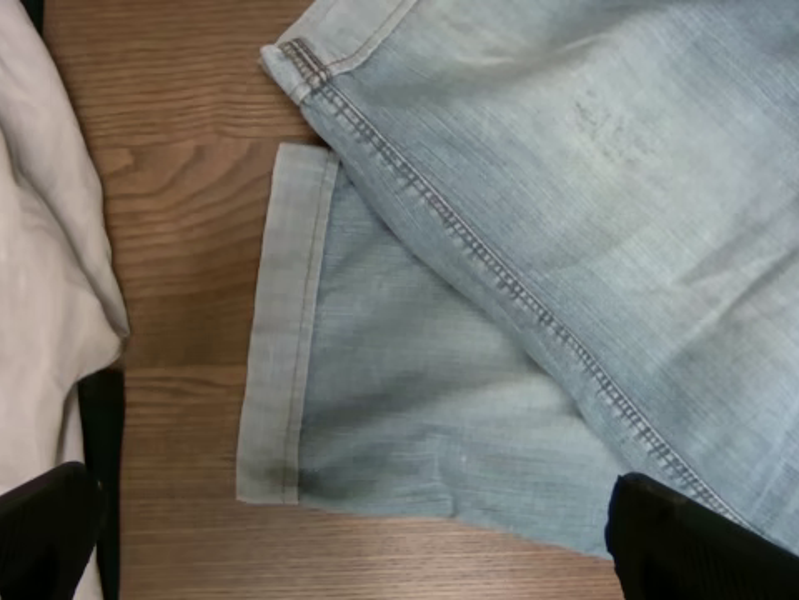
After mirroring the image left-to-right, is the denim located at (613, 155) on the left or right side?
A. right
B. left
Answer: B
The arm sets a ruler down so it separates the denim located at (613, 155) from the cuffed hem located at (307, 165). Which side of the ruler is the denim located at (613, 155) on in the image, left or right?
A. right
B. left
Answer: A
